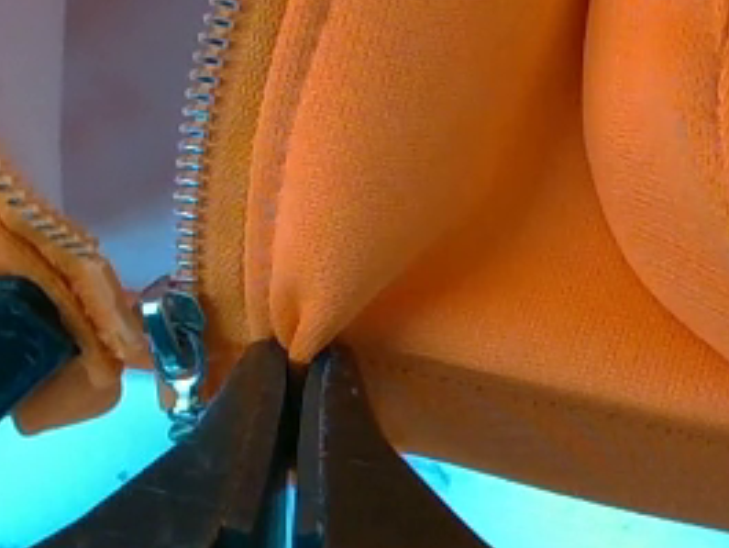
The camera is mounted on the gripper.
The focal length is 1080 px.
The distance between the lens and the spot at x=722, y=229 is 14.0 cm.
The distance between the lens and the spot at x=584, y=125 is 15.3 cm.
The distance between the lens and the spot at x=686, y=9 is 14.4 cm.
